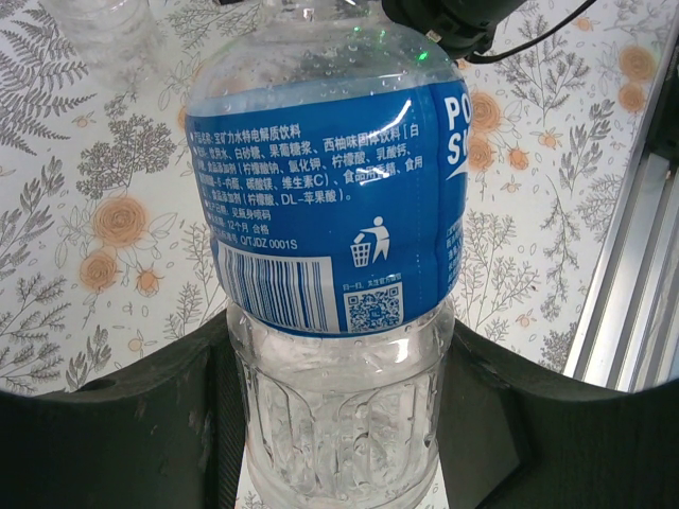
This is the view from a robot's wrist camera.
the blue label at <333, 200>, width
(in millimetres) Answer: 53 mm
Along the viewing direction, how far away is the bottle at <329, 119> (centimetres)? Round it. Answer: 7 cm
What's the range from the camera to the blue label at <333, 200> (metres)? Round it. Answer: 0.07 m
